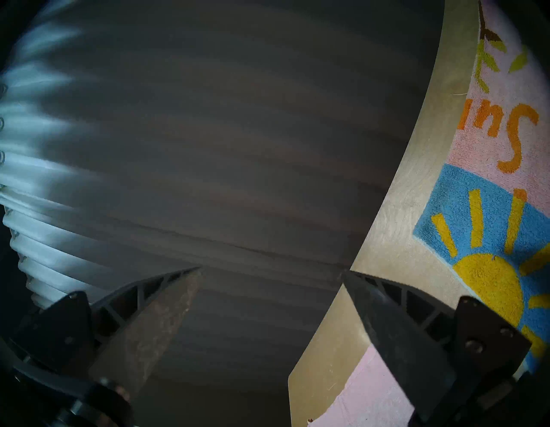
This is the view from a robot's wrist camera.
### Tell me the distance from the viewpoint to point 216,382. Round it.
165 centimeters

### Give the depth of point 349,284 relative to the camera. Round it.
11 centimeters

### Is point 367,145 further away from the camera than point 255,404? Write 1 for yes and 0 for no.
0

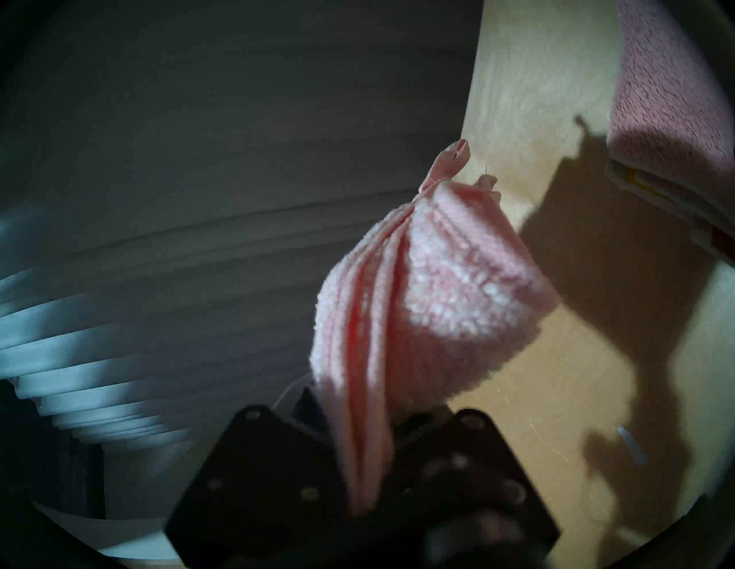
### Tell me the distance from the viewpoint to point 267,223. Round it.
93 centimeters

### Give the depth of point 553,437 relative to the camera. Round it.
29 centimeters

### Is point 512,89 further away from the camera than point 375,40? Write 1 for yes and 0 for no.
0

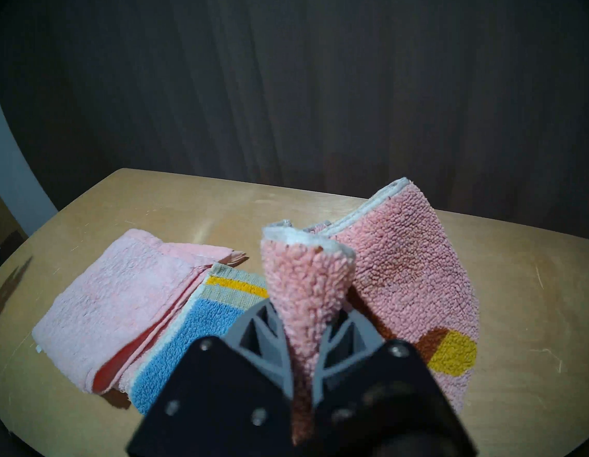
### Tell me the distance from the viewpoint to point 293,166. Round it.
108 centimeters

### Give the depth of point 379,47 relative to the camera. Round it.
65 centimeters

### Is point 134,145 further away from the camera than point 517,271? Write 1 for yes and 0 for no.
1

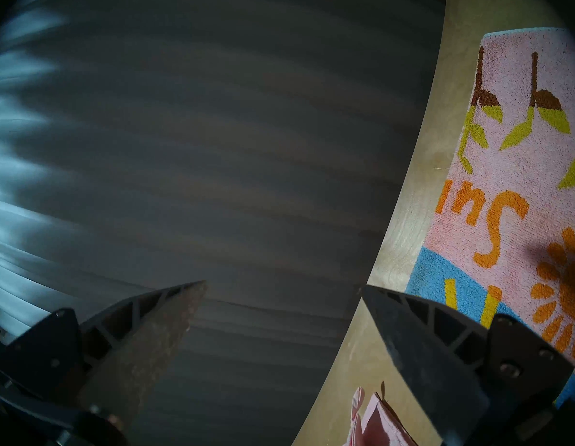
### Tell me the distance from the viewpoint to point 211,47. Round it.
71 centimeters

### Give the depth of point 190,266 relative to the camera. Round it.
99 centimeters

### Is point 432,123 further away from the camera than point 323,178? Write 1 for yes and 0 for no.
0

